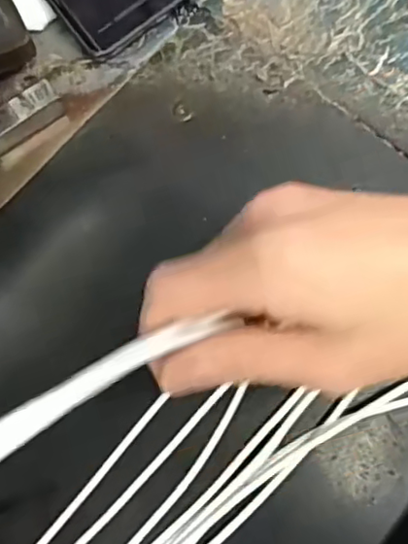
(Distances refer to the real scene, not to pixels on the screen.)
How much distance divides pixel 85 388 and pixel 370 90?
0.233 m

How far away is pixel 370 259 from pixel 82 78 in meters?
0.222

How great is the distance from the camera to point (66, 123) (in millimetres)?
341

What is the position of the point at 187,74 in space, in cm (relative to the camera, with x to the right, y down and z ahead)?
(-1.0, -11.4, 34.4)

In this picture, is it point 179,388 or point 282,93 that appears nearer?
point 179,388

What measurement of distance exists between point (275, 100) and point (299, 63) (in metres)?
0.027

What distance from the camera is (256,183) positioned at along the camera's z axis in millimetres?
333

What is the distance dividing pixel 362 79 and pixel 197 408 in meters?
0.204

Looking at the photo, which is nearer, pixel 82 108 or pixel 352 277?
pixel 352 277

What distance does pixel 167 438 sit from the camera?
0.983 feet

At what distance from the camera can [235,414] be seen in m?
0.299

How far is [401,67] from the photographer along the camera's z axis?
34.4 cm

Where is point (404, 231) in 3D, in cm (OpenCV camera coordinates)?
(6.8, -1.4, 20.6)

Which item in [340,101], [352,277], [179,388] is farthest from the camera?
[340,101]

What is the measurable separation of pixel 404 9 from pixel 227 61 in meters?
0.109

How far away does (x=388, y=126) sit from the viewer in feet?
1.104

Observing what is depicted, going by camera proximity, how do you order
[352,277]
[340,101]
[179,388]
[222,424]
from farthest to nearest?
[340,101], [222,424], [179,388], [352,277]

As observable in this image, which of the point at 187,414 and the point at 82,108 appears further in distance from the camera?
the point at 82,108

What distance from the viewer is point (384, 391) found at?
0.293 metres

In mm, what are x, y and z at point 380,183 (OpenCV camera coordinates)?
(97, -49, 334)

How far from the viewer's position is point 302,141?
337mm

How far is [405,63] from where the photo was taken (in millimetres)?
344

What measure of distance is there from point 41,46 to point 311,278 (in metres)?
0.241
